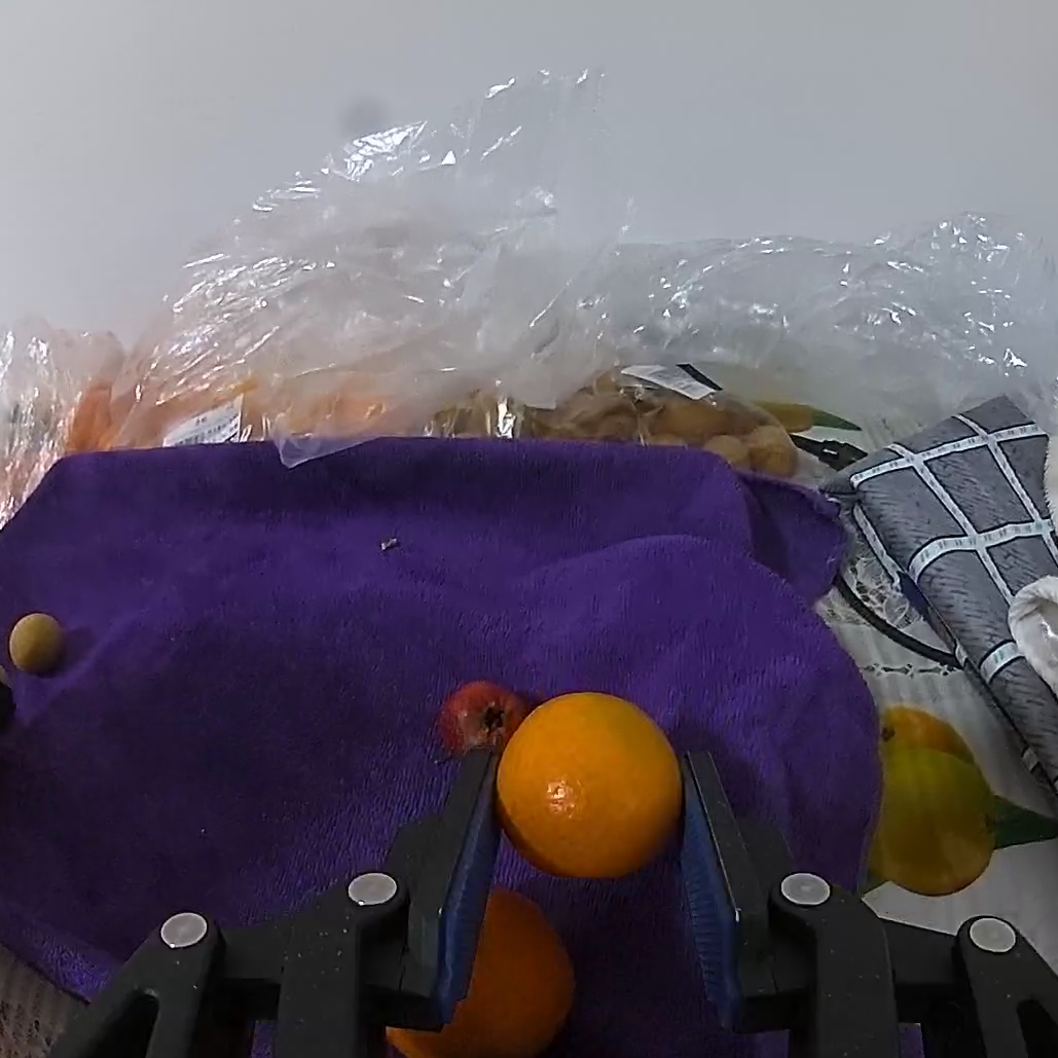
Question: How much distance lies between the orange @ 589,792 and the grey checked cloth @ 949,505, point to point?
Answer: 0.17 m.

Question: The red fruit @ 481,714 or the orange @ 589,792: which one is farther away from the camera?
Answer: The red fruit.

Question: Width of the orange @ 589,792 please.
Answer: 0.03 m.

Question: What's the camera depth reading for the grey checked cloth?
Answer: 0.19 m.

